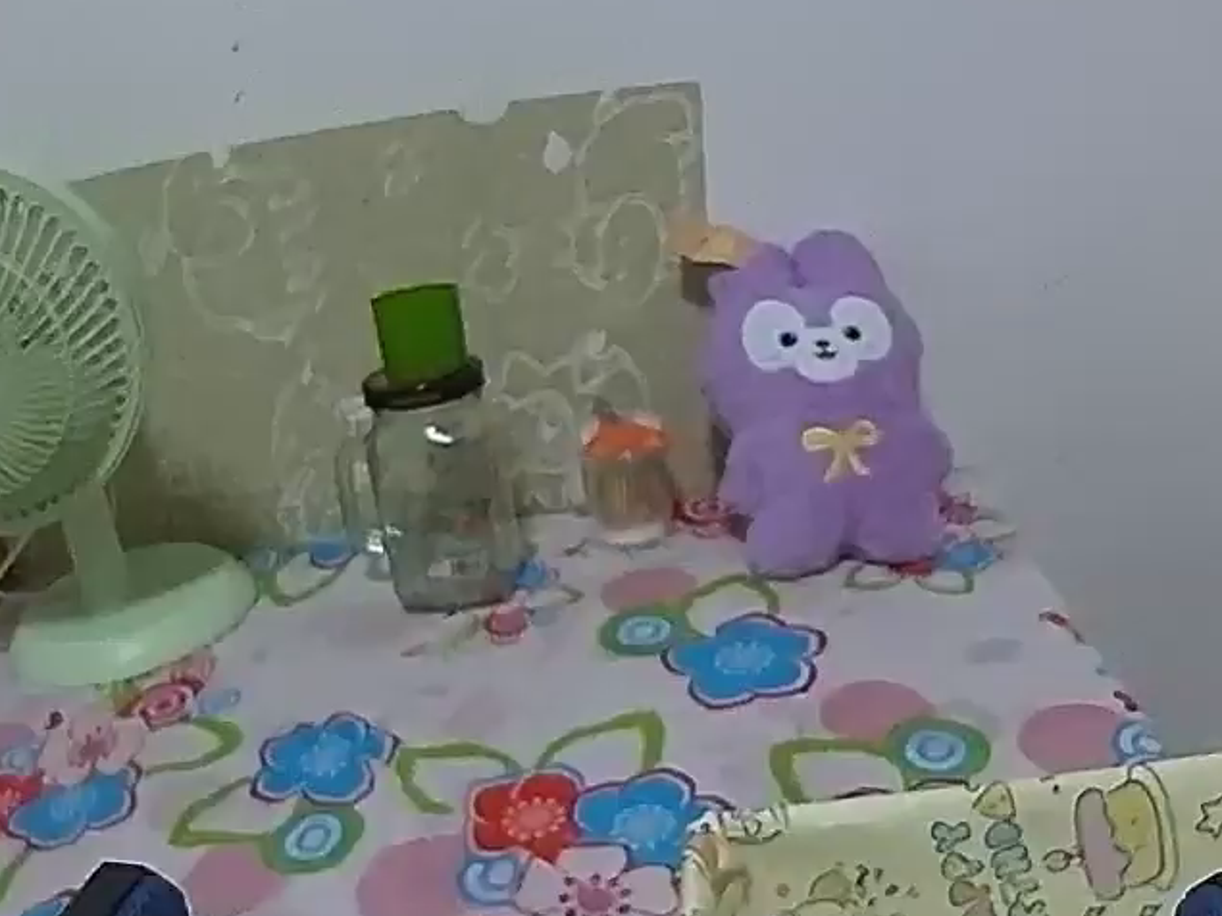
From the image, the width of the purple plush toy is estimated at 0.12m.
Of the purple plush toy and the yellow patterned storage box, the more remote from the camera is the purple plush toy.
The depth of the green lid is 0.65m.
